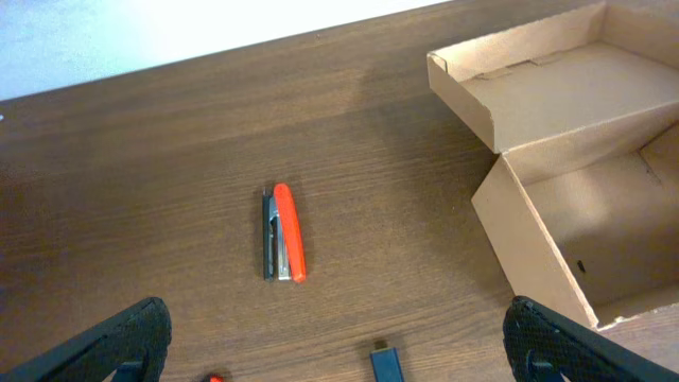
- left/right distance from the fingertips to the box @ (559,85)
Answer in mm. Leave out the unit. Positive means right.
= 212
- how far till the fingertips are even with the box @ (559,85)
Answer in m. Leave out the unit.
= 0.273
